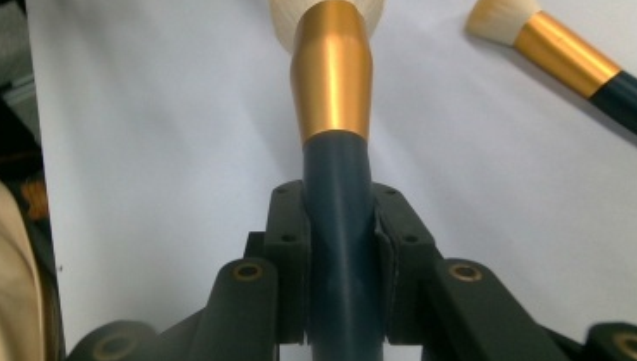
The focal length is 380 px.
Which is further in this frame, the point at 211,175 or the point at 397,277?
the point at 211,175

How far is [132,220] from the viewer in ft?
0.588

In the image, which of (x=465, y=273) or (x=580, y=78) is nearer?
(x=465, y=273)

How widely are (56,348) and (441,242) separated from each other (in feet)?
0.876

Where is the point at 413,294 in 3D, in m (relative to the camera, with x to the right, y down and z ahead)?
(0.017, 0.021, 0.069)

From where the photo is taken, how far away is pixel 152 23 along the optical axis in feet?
0.795

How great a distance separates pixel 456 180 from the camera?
0.578 feet

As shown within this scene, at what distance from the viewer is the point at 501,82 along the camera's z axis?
19.9 centimetres

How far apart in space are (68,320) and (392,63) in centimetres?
20.5

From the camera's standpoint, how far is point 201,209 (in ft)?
0.589

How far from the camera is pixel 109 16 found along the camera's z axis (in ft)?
0.818

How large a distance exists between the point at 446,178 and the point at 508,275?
4.9 centimetres

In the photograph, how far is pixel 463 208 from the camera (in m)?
0.170

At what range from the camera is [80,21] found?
0.249m

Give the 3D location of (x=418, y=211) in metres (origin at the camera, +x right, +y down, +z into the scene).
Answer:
(0.045, 0.014, 0.171)

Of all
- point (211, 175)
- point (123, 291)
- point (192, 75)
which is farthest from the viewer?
point (192, 75)

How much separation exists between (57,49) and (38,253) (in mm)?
151
